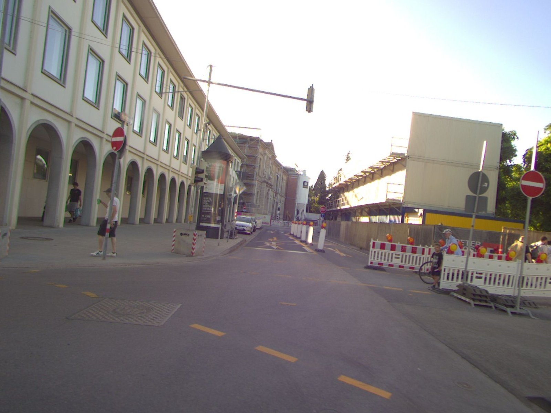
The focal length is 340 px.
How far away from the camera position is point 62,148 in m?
13.9

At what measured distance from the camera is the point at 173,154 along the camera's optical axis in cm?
2783

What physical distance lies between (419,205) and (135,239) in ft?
53.1

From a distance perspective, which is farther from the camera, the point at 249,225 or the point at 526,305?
the point at 249,225

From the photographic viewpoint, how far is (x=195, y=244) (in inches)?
432

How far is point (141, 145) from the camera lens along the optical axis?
21.5 meters

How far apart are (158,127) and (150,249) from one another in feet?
49.7

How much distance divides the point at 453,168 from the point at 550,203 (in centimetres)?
686

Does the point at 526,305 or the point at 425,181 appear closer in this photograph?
the point at 526,305

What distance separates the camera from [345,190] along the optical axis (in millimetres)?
39567

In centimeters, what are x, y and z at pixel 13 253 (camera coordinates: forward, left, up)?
(800, 582, -102)

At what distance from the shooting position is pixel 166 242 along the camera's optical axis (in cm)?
1309

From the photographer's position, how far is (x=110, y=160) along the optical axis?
23.1 metres

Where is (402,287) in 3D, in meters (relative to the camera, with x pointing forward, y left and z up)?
(9.03, -3.48, -2.13)

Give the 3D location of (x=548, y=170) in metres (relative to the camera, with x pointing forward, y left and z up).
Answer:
(21.13, -17.86, 2.25)

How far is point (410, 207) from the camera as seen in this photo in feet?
75.9

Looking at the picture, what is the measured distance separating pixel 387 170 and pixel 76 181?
20.4 m

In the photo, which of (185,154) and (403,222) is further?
(185,154)

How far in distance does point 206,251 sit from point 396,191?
14.6m

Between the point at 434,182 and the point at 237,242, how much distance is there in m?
12.9

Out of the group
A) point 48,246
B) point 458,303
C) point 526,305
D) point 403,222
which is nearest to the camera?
point 458,303

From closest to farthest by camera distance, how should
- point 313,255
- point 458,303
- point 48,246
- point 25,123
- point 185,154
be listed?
point 458,303
point 48,246
point 25,123
point 313,255
point 185,154

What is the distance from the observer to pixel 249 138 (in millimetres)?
77949
